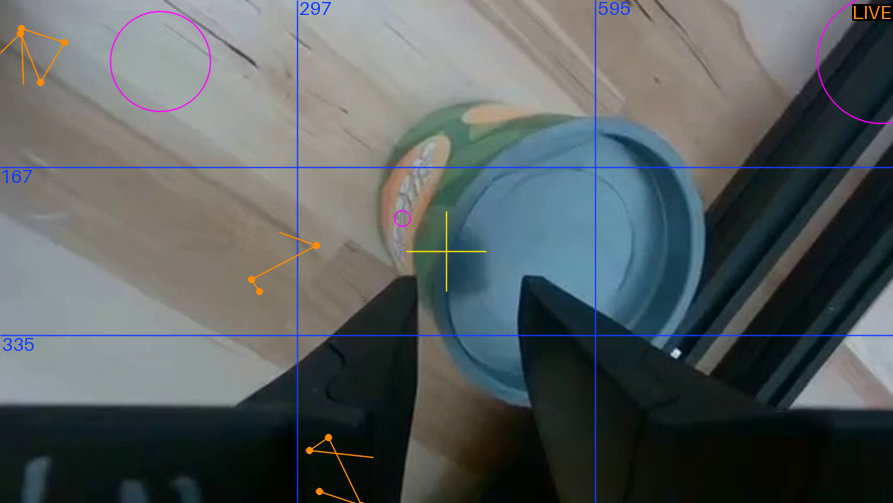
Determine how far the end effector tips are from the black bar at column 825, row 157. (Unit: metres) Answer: Roughly 0.168m
